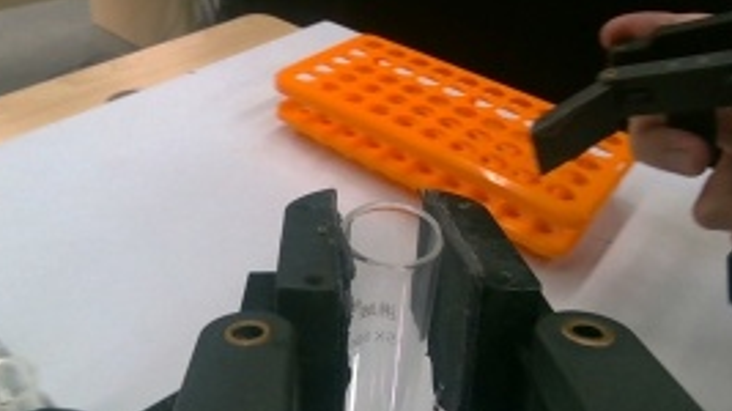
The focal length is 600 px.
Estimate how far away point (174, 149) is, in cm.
43.7
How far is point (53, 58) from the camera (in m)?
1.884
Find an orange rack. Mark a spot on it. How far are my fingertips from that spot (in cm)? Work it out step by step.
Where the fingertips would meet: pixel (374, 266), depth: about 11.2 cm
Orange rack: pixel (415, 116), depth: about 40.6 cm
Ahead = object depth - fingertip depth = 40.6 - 11.2 = 29.4 cm
Right of the fingertips: about 5.6 cm
Down from the fingertips: about -8.5 cm
Straight-line distance = sqrt(ahead^2 + right^2 + down^2) = sqrt(29.4^2 + 5.6^2 + (-8.5)^2) = 31.1 cm
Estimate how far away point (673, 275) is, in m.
0.375
